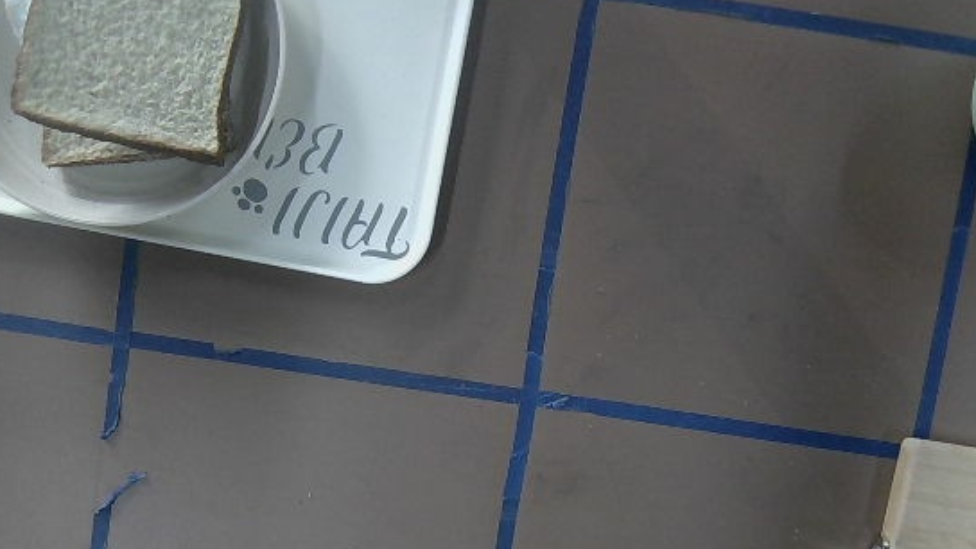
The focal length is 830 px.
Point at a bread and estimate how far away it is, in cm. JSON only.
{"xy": [126, 58], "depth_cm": 43.4}
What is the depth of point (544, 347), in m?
0.495
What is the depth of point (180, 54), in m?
0.438
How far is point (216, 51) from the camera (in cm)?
44.1
